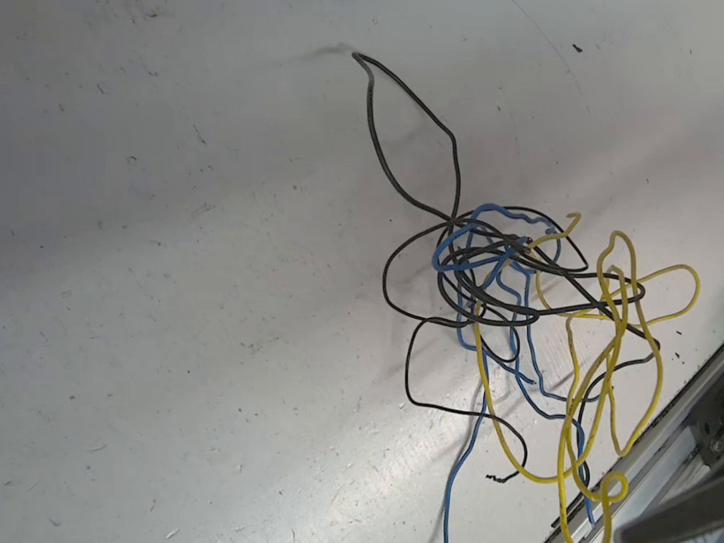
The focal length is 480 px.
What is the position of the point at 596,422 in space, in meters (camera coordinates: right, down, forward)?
(0.181, 0.112, 0.339)

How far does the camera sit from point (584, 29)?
382 mm

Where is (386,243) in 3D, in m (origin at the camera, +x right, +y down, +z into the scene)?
(0.019, -0.015, 0.307)

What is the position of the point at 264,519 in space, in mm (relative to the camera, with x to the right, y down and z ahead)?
(-46, 120, 269)

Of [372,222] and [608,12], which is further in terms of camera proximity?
[608,12]

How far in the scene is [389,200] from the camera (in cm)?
31.1

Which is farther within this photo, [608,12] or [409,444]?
[608,12]

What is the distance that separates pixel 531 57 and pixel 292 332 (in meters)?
0.260

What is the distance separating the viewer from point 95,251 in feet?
0.866

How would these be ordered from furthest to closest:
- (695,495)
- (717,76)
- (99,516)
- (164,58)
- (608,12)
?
(717,76)
(608,12)
(164,58)
(99,516)
(695,495)

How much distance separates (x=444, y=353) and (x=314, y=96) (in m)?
0.162

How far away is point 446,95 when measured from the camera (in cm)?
33.3

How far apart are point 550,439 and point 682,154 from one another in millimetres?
298

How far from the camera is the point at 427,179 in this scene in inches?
12.62

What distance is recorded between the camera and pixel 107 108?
0.891ft

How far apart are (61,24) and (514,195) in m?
0.248

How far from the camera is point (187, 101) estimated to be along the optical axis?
28.2 centimetres

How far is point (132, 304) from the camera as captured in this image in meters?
0.265

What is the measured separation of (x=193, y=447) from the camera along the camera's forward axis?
0.265 meters

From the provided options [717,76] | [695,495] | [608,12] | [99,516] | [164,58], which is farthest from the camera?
[717,76]

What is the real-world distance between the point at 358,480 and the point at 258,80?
0.213 m

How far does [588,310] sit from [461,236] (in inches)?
4.96

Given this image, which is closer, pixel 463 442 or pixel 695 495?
pixel 695 495
